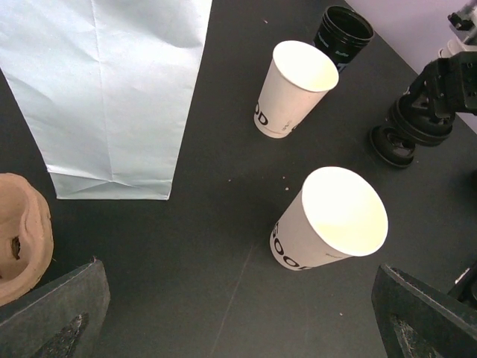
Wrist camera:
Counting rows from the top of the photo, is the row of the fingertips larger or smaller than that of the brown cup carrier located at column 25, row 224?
larger

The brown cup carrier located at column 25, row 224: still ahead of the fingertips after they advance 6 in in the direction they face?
no

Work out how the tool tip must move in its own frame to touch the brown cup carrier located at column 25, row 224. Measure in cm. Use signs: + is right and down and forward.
-17.3, 5.9, 11.9

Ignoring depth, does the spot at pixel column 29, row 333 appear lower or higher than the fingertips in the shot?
lower

